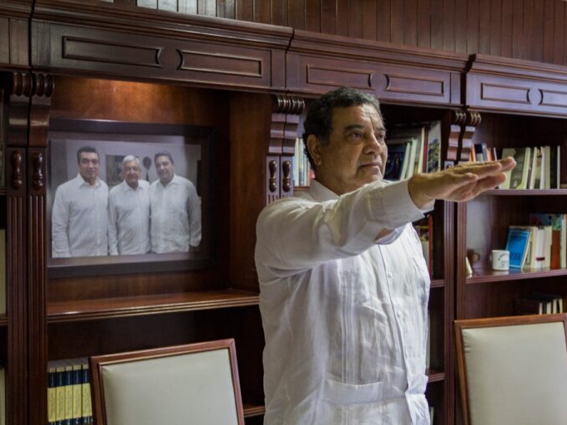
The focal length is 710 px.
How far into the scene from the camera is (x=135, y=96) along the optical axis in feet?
8.70

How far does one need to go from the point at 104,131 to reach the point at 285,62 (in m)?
0.70

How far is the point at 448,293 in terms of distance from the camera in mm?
3116

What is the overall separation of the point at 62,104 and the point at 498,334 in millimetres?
1645

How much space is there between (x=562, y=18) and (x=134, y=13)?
2.42m

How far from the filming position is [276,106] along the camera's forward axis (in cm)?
256

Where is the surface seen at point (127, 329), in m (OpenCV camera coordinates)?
(-0.58, 0.43, 2.65)

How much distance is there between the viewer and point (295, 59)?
8.56 feet

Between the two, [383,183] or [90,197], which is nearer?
[383,183]

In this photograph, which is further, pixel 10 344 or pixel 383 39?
pixel 383 39

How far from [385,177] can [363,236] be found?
81.8 inches

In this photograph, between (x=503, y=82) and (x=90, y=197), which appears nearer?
(x=90, y=197)

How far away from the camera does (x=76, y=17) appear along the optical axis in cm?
218

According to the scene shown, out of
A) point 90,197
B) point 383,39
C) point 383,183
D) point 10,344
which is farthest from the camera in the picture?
point 383,39

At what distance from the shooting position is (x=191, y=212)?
2781 millimetres

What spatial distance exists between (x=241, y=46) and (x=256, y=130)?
0.33m

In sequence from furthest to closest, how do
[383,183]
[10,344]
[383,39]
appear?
[383,39] > [10,344] > [383,183]

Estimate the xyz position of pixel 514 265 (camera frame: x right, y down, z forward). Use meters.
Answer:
(1.15, 0.26, 3.54)

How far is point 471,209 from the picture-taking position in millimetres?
3577

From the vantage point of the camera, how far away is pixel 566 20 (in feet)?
12.1

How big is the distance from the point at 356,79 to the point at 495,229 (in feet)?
4.48

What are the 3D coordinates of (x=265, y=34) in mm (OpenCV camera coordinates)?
(-64, -627, 2509)

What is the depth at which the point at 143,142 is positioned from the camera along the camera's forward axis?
267 centimetres
